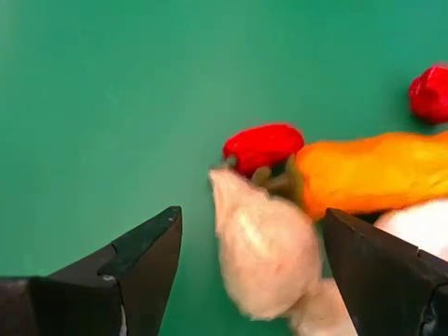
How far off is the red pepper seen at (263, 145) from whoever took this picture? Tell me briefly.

The depth of the red pepper seen at (263, 145) is 0.134 metres.

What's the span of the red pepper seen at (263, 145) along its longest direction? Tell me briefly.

Measured along its longest side, the red pepper seen at (263, 145) is about 0.032 metres.

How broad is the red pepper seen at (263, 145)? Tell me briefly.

The physical width of the red pepper seen at (263, 145) comes out to 0.018 metres.

